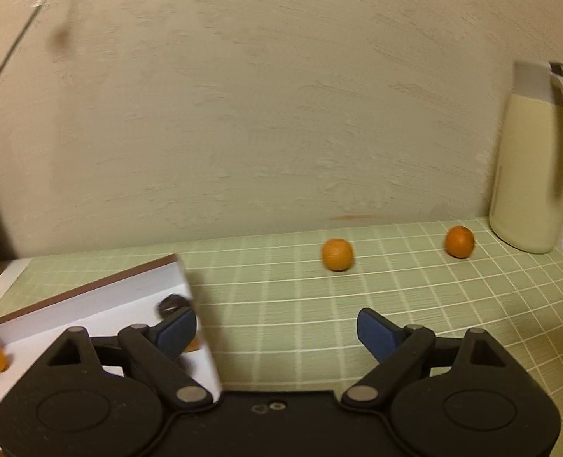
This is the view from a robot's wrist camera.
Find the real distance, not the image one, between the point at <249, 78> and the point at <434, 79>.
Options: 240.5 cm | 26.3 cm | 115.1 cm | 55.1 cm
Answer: 26.3 cm
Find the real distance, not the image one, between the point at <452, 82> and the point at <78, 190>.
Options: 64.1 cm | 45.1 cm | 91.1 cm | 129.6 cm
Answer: 64.1 cm
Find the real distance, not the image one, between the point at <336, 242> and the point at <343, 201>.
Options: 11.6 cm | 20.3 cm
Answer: 11.6 cm
